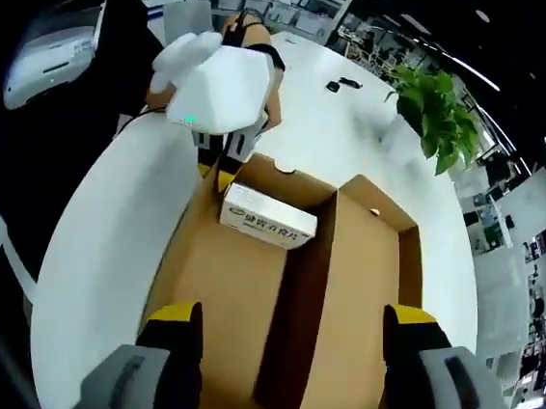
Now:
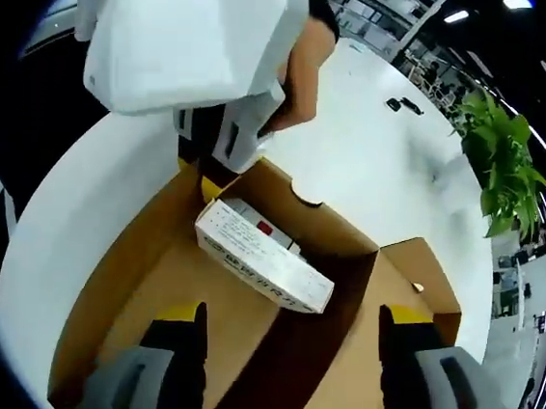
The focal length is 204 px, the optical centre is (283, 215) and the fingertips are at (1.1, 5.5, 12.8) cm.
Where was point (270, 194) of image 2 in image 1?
[261, 173]
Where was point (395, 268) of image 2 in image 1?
[352, 201]
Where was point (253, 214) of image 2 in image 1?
[252, 191]
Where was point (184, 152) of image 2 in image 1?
[202, 160]
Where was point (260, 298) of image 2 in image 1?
[272, 246]
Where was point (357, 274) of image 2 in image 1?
[329, 210]
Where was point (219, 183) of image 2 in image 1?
[232, 172]
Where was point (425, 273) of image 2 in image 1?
[374, 199]
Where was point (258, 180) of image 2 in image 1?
[252, 168]
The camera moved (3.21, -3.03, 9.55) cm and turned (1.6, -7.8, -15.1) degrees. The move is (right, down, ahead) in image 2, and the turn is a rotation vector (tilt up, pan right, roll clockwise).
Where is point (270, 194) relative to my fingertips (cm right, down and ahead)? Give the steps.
In image 1: (261, 173)
Lens distortion: small
Without the rotation = (261, 173) rotated by (-1.6, 7.8, 15.1) degrees = (299, 178)
Parallax in x = 299 − 270 = 29 px
Pixels from centre = 299 − 283 = 16 px
Depth = (focal length × move right − pixels from centre × move ahead) / parallax = (204 × 3.21 − 16 × 9.55) / 29 = (654.84 − 152.8) / 29 = 502.04 / 29 = 17.3 cm
Right of the camera = (x − centre x) × depth / focal length = (270 − 283) × 17.3 / 204 = -1.1 cm
Down from the camera = (y − centre y) × depth / focal length = (194 − 215) × 17.3 / 204 = -1.8 cm
From the fingertips = (right, down, depth) − fingertips = (-1.1, -1.8, 17.3) − (1.1, 5.5, 12.8) = (-2.2, -7.3, 4.5) cm
Between the fingers? no
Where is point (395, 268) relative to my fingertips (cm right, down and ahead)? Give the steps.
In image 1: (352, 201)
Lens distortion: too large to triangulate
Depth by eye ≈ 15.3 cm
Right of the camera ≈ 9.6 cm
Down from the camera ≈ 4.6 cm
From the fingertips = (right, down, depth) − fingertips = (9.6, 4.6, 15.3) − (1.1, 5.5, 12.8) = (8.5, -0.9, 2.5) cm
Between the fingers? no
